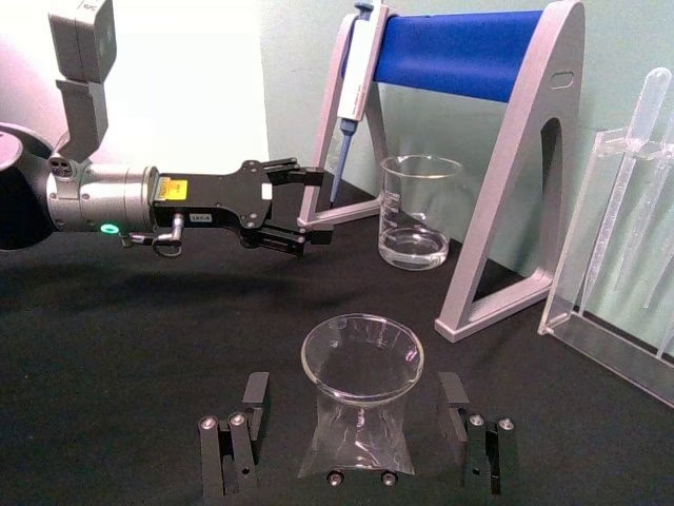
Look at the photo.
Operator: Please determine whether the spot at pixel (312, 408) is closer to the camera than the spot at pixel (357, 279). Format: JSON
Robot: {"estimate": true}
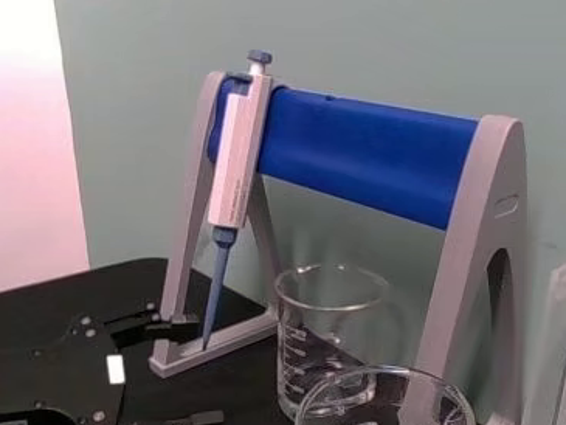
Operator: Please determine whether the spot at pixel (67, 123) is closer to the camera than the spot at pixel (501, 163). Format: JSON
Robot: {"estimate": false}
